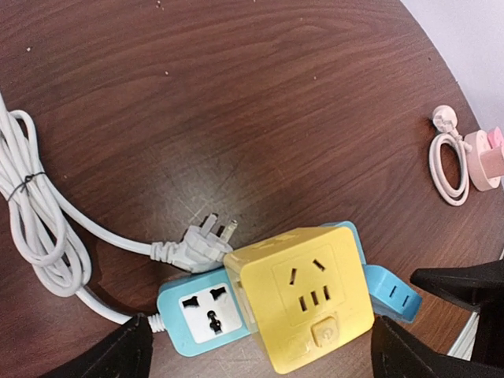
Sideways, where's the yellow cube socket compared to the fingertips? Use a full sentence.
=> The lateral shift required before the jaws line up with the yellow cube socket is 0.016 meters to the right.
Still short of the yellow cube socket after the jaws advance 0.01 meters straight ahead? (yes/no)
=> yes
